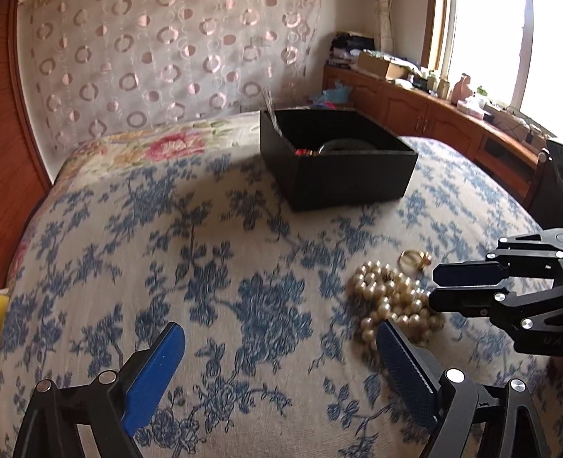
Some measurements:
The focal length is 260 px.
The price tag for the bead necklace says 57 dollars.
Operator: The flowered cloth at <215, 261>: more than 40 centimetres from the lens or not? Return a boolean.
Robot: false
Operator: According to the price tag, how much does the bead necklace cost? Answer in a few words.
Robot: 57 dollars
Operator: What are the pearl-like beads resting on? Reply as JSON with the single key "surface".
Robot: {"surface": "white cloth with a blue floral pattern"}
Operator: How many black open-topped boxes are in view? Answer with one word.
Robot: One
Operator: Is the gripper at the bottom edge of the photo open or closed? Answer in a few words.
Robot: It is open
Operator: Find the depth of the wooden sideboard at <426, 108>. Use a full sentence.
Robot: Relative to the camera, the wooden sideboard at <426, 108> sits at a depth of 121.0 centimetres.
